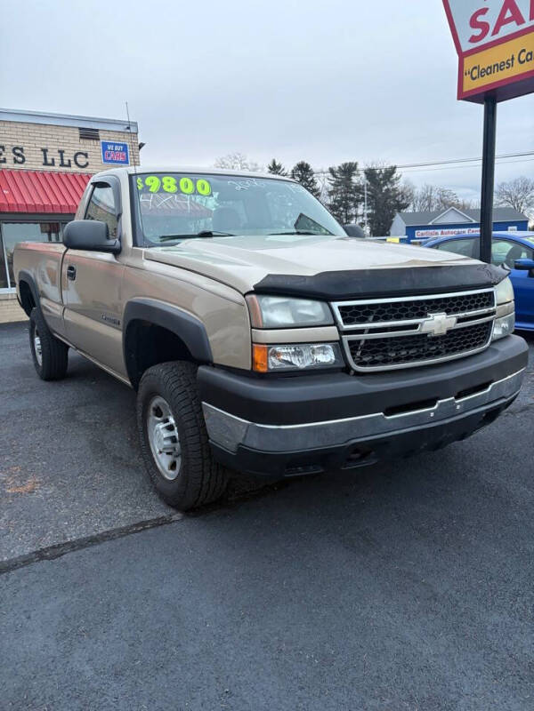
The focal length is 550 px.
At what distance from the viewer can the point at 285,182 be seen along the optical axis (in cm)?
461

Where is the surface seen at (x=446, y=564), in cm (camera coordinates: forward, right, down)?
(259, 85, 100)

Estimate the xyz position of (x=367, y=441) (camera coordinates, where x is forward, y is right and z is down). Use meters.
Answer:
(2.37, 0.44, 0.37)

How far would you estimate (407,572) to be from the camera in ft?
8.32

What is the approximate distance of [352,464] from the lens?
2467 millimetres

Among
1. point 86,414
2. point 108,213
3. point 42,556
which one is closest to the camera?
point 42,556

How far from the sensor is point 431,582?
2.46m

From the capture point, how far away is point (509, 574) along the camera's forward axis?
2504mm

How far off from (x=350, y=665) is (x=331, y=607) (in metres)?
0.33

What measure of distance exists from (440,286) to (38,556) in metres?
2.37

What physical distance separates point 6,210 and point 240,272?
10488 millimetres

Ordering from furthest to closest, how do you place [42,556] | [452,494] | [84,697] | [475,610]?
[452,494]
[42,556]
[475,610]
[84,697]

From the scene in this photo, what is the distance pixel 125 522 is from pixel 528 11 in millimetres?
6399

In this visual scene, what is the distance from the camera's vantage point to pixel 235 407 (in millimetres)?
2340

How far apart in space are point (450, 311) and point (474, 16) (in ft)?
17.3

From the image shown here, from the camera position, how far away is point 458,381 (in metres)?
2.62

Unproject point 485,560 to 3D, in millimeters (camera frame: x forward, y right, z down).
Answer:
(2621, 1051, 986)

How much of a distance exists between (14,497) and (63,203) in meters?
9.92

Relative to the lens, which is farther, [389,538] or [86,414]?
[86,414]

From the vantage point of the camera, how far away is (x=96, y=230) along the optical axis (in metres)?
3.46

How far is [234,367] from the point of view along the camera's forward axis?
2387 mm

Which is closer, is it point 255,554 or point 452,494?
point 255,554

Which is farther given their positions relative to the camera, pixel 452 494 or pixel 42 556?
pixel 452 494
